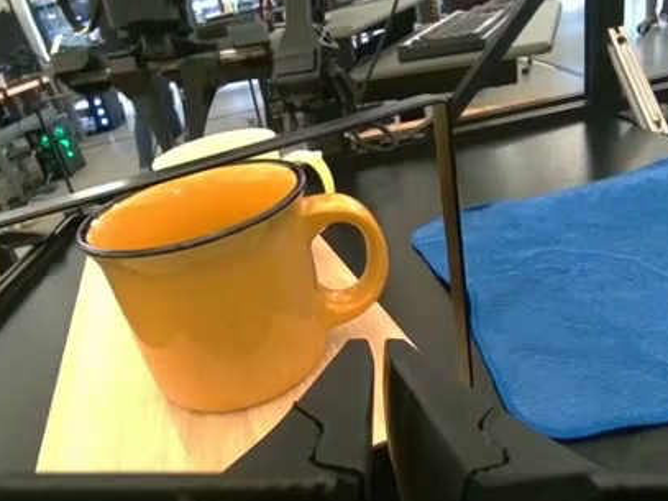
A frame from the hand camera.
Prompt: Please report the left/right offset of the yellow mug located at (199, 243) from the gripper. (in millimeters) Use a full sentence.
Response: Seen from the wrist camera, the yellow mug located at (199, 243) is offset from the fingertips by 62 mm to the left.

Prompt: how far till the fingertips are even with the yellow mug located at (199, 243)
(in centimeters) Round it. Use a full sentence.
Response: Counting only the direction the gripper points, the yellow mug located at (199, 243) is ahead of the jaw tips by 10 cm.

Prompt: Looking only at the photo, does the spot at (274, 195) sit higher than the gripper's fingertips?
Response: Yes.

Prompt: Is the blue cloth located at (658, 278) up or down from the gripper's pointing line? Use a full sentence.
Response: To aim directly at the blue cloth located at (658, 278), the end effector must shift, in its own frame, down.

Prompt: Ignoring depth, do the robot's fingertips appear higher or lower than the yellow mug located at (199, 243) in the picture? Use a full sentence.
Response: The robot's fingertips are lower in the picture.

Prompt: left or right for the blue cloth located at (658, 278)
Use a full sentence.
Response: Compared with the jaws, the blue cloth located at (658, 278) is off to the right.

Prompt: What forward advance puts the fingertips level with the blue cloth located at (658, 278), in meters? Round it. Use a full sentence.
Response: Along where the gripper points, the separation between its tips and the blue cloth located at (658, 278) is 0.23 m.

